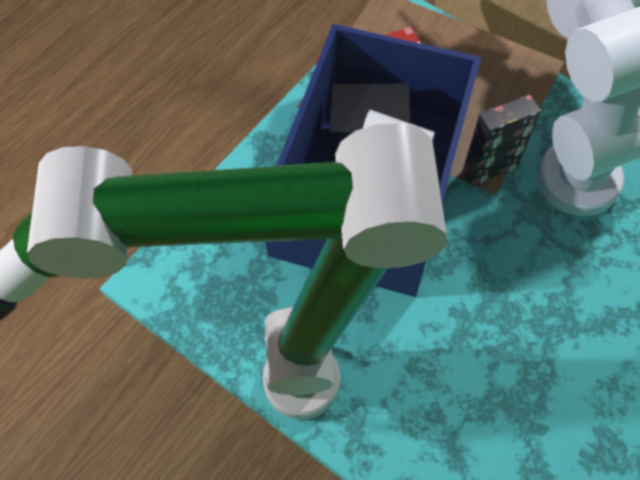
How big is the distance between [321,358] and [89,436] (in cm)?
117.3

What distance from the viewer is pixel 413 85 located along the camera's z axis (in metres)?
1.34

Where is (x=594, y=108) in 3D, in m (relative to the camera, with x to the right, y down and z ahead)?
(0.417, -0.200, 1.127)

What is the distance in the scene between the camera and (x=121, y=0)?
2.60 m

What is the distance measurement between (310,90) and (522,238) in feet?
1.45

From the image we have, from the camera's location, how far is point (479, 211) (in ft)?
4.27

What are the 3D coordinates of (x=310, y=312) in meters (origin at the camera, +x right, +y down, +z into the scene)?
(-0.011, 0.082, 0.842)

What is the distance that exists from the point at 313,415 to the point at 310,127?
0.48 meters

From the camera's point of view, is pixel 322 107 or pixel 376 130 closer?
pixel 376 130

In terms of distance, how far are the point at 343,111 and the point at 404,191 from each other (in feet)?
2.19

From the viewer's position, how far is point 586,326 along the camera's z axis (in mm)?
1204

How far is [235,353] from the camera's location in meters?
1.19

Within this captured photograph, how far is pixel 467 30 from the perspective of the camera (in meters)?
1.49

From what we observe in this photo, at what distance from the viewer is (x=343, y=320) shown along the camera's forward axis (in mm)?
841

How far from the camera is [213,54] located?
2.48 meters

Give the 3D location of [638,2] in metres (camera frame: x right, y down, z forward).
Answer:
(0.517, -0.386, 1.205)

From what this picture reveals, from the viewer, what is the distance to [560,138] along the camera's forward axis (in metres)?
1.21

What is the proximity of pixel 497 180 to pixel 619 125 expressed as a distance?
9.93 inches

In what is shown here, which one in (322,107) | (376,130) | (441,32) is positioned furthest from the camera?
(441,32)

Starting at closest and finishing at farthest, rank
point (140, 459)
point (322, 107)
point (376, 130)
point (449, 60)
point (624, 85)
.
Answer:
point (376, 130)
point (624, 85)
point (449, 60)
point (322, 107)
point (140, 459)

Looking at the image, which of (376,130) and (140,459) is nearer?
(376,130)

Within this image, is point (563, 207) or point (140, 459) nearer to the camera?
point (563, 207)

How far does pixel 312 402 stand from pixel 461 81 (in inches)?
23.87
